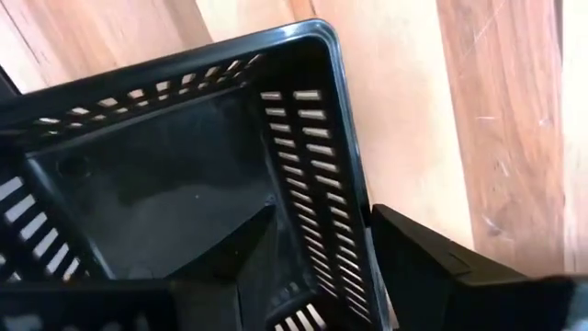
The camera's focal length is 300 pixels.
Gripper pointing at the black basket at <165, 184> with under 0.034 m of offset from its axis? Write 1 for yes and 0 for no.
0
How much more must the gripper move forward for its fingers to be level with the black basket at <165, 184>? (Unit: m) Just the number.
0.030
